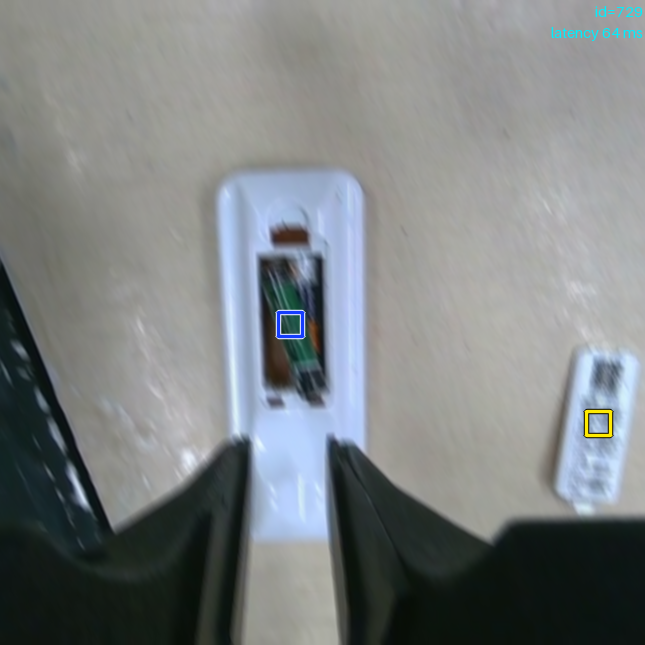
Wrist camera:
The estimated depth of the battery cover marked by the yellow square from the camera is 218 millimetres.
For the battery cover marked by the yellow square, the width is 25 millimetres.
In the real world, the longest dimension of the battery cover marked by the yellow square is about 58 millimetres.
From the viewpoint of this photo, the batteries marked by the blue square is 193 millimetres away.
